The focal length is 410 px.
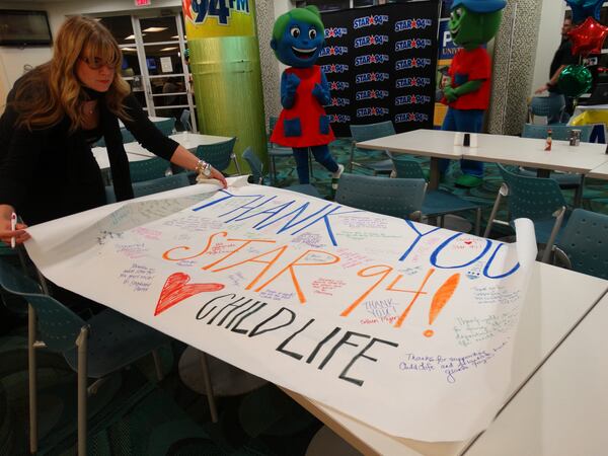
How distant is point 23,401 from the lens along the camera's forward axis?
1.96 meters

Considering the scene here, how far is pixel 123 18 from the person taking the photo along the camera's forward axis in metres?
8.69

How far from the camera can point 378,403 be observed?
753 millimetres

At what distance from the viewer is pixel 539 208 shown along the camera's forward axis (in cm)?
222

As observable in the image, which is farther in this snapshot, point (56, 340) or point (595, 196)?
point (595, 196)

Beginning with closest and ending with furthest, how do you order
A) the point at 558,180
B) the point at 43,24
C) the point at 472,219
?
the point at 558,180 → the point at 472,219 → the point at 43,24

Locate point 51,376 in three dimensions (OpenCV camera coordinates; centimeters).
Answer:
(-129, 76, 212)

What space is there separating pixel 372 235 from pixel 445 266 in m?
0.33

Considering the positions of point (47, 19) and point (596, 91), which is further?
point (47, 19)

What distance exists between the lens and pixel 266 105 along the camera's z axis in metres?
7.81

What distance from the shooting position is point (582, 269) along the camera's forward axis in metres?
1.57

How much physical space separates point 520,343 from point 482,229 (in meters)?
2.75

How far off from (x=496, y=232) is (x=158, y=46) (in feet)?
26.2

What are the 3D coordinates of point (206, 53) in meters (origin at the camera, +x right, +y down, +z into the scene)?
(-1.12, -2.01, 4.75)

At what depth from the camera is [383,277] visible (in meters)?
1.21

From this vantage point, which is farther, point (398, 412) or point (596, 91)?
point (596, 91)

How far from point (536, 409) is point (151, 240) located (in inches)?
52.4

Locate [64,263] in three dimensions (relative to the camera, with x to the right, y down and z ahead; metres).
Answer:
(-0.84, 0.13, 1.44)

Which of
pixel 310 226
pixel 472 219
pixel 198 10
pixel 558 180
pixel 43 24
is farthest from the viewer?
pixel 43 24

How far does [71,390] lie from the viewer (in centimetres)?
201

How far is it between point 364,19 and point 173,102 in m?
4.37

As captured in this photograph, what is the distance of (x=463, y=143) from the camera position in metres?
3.26

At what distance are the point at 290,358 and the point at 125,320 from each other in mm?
994
